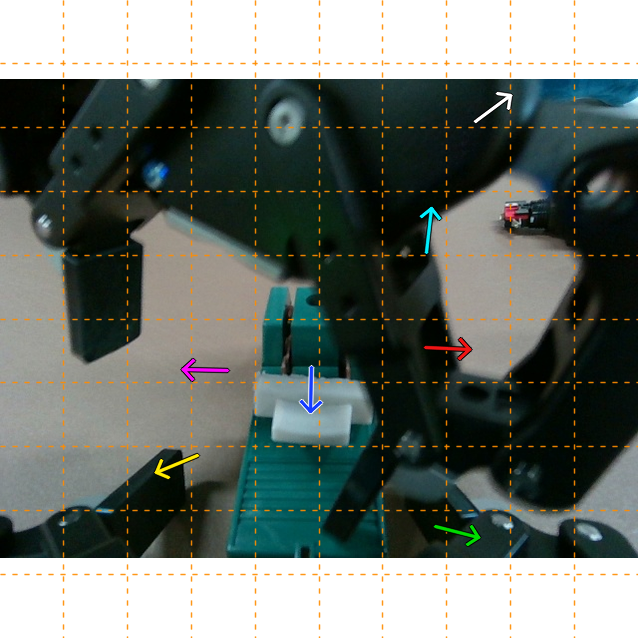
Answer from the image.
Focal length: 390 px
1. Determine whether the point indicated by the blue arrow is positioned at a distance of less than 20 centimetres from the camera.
Yes.
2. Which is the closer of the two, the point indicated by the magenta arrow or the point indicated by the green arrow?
The point indicated by the green arrow.
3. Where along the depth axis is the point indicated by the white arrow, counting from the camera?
5.3 centimetres.
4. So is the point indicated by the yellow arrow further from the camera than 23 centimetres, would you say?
No.
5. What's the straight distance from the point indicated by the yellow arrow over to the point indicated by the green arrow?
10.0 centimetres.
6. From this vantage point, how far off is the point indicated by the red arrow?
20.5 centimetres.
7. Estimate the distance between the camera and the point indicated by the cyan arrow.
6.3 centimetres.
